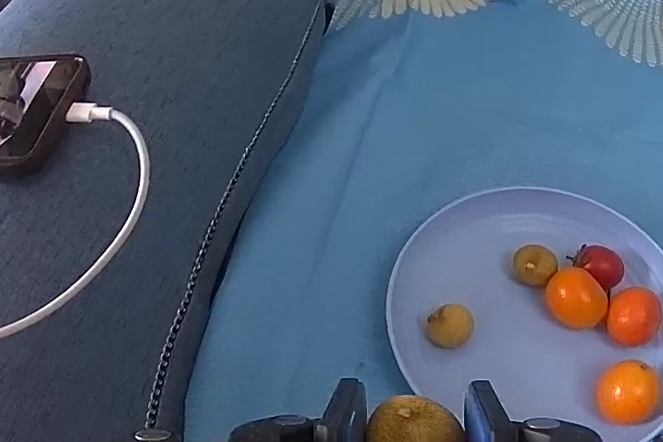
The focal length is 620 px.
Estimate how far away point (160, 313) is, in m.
0.324
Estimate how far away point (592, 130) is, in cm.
50.3
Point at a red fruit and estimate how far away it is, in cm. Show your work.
Location: (600, 261)
Endpoints: (581, 247), (620, 280)
Span in pixels = sqrt((620 - 581)**2 + (280 - 247)**2) = 51 px
Physical span ~ 3.4 cm
Distance = focal length * physical span / span in pixels = 620 * 3.4 / 51 = 41.3 cm
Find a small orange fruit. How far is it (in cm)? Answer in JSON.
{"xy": [628, 388], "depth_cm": 33.5}
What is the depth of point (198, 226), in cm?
36.6
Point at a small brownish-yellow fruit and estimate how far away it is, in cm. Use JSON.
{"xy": [415, 438], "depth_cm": 12.6}
